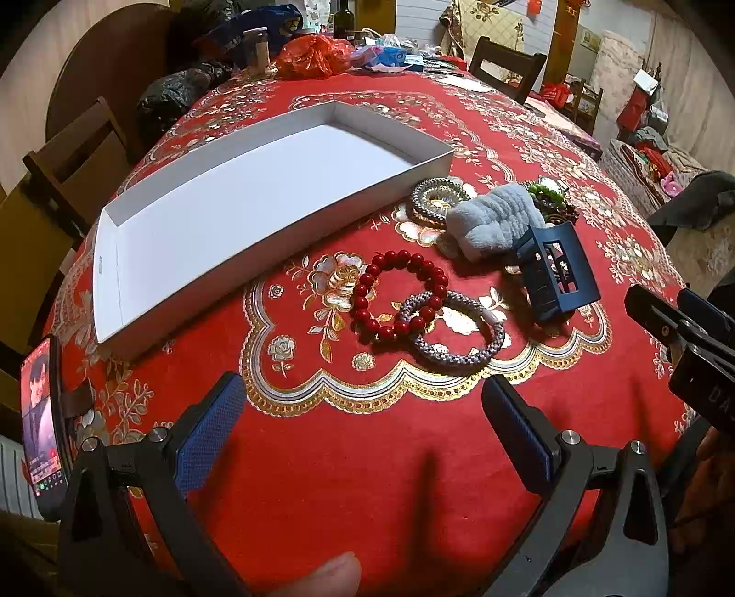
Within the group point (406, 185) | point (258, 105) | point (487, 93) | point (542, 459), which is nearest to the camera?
point (542, 459)

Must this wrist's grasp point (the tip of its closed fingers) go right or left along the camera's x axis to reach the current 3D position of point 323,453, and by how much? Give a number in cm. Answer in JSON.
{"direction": "left", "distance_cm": 2.0}

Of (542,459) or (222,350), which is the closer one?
(542,459)

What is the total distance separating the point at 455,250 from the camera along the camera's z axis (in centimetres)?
20.8

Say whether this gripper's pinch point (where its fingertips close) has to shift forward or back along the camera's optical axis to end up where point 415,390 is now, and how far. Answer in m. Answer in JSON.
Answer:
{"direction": "forward", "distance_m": 0.019}

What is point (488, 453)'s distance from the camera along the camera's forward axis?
12.8 centimetres

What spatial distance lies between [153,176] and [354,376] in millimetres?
314

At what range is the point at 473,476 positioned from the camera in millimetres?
121

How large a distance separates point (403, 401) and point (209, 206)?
24.7 cm

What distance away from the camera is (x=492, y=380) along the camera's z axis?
4.05 inches

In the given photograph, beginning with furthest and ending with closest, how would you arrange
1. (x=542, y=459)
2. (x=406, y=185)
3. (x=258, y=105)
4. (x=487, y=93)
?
(x=487, y=93) → (x=258, y=105) → (x=406, y=185) → (x=542, y=459)

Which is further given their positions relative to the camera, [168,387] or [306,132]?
[306,132]

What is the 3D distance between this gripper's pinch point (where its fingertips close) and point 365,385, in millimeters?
24

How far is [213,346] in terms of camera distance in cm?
16.2

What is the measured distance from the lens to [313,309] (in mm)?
178

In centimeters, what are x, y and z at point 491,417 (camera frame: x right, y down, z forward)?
(5.3, 4.8, 10.1)

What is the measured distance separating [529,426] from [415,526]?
3.35 inches

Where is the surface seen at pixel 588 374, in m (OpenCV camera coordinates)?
(0.160, 0.053, 0.149)

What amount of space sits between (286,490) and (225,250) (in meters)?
0.179

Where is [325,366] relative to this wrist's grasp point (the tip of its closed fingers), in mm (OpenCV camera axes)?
(-21, 3, 27)

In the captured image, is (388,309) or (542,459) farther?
(388,309)

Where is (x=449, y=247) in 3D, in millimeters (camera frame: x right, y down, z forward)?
(66, -41, 209)

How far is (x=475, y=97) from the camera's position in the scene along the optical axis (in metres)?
0.498

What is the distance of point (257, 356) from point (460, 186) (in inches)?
8.83

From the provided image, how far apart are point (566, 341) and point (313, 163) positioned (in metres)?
0.291

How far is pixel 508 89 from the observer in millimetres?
621

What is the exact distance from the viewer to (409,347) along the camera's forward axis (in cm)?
16.4
